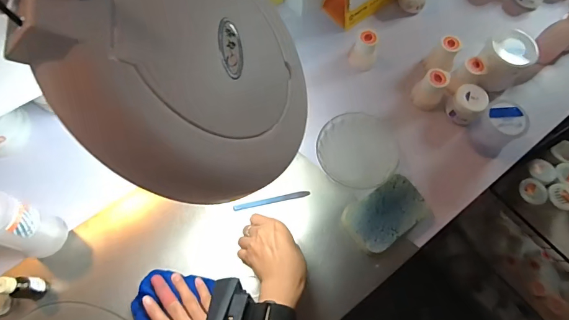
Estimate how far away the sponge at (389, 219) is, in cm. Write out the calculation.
Endpoints: (353, 238), (418, 191)
Physical size ≈ 11.7 cm
Apparent size = sqrt((418 - 353)^2 + (238 - 191)^2) = 80 px
Focal length ≈ 370 px
Distance from the camera = focal length * physical size / apparent size = 370 * 11.7 / 80 = 54.1 cm
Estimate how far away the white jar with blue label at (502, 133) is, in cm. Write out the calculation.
Endpoints: (473, 146), (522, 108)
Physical size ≈ 9.7 cm
Apparent size = sqrt((522 - 473)^2 + (146 - 108)^2) = 62 px
Distance from the camera = focal length * physical size / apparent size = 370 * 9.7 / 62 = 57.9 cm
